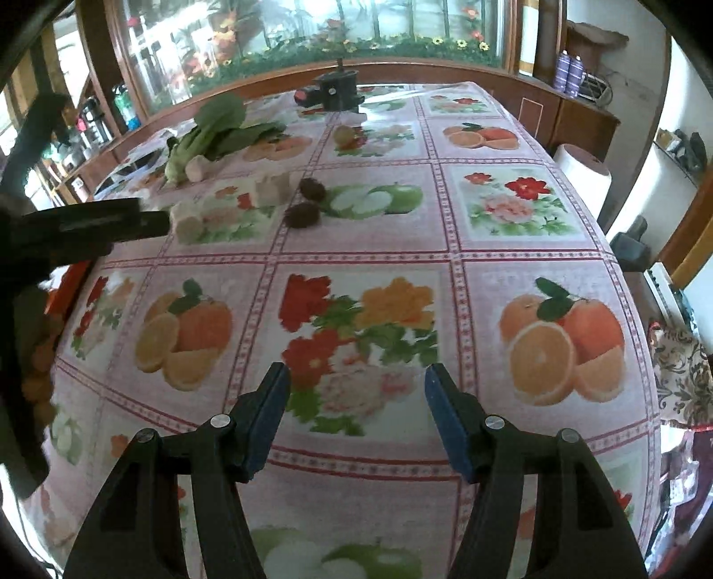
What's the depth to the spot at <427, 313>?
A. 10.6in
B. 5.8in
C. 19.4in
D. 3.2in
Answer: B
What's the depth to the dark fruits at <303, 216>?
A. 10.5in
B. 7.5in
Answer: B
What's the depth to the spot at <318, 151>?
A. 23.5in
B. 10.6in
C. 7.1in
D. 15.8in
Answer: B
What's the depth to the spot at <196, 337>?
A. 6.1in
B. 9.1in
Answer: A
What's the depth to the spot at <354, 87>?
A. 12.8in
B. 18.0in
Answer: A
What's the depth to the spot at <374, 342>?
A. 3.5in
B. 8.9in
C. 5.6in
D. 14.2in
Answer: C
